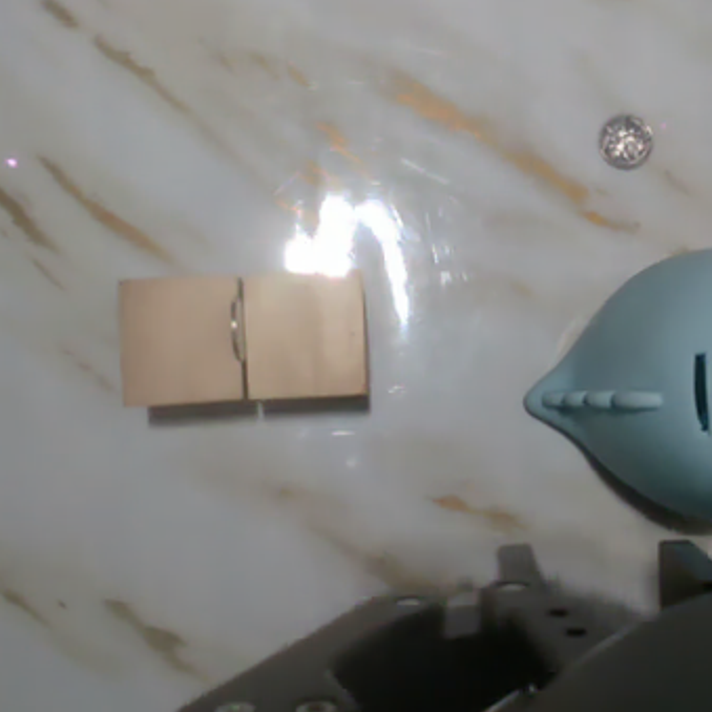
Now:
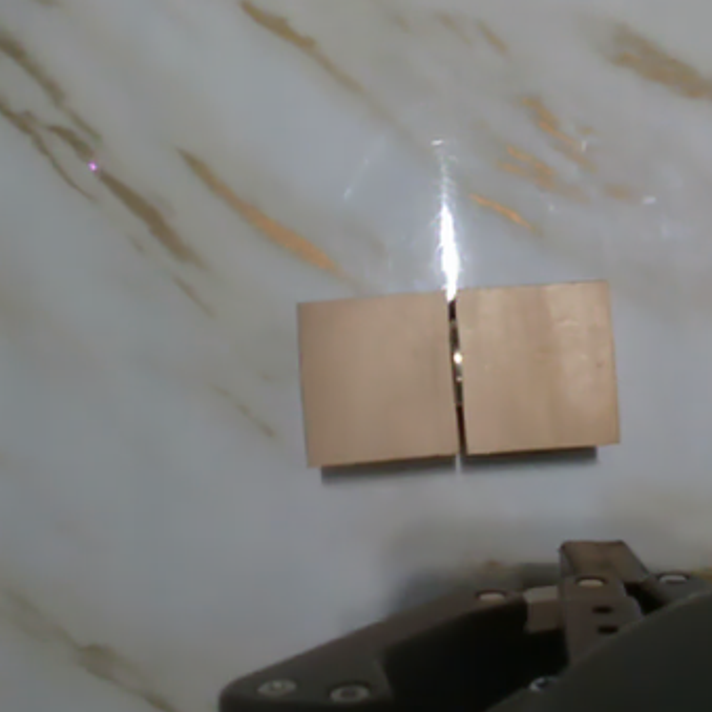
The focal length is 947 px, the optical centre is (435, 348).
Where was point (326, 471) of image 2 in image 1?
[152, 413]
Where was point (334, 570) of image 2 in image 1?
[157, 494]
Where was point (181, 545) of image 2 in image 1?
[33, 472]
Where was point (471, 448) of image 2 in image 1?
[252, 394]
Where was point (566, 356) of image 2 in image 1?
[327, 326]
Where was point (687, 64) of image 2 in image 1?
[451, 102]
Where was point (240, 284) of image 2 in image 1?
[87, 265]
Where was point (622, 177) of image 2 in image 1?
[397, 190]
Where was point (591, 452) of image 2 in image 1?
[365, 404]
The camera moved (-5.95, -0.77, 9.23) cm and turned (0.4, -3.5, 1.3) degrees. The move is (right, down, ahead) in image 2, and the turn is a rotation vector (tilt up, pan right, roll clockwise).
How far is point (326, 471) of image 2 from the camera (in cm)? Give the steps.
In image 1: (152, 413)
Lens distortion: small
Corrected for the turn = (152, 413) rotated by (-0.4, 3.5, -1.3) degrees = (215, 424)
Parallax in x = 215 − 326 = -111 px
Pixels from centre = 215 − 435 = -220 px
Depth = (focal length × move right − pixels from centre × move ahead) ÷ parallax = (947 × (-5.95) − (-220) × 9.23) ÷ (-111) = (-5634.65 − (-2030.6)) ÷ (-111) = -3604.05 ÷ (-111) = 32.5 cm
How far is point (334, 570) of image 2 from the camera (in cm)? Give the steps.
In image 1: (157, 494)
Lens distortion: small
Corrected for the turn = (157, 494) rotated by (-0.4, 3.5, -1.3) degrees = (222, 504)
Parallax in x = 222 − 334 = -112 px
Pixels from centre = 222 − 435 = -213 px
Depth = (focal length × move right − pixels from centre × move ahead) ÷ parallax = (947 × (-5.95) − (-213) × 9.23) ÷ (-112) = (-5634.65 − (-1965.99)) ÷ (-112) = -3668.66 ÷ (-112) = 32.8 cm
